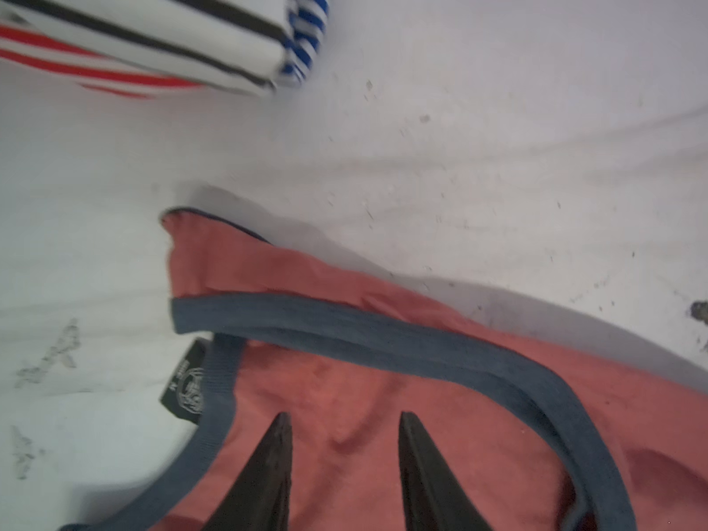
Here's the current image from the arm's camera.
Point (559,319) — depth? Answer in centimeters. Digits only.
17.0
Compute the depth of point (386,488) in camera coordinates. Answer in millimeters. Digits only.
171
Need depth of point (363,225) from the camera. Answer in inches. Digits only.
6.5
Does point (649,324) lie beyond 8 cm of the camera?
Yes
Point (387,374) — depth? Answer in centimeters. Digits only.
16.9
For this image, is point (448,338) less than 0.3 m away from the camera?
Yes
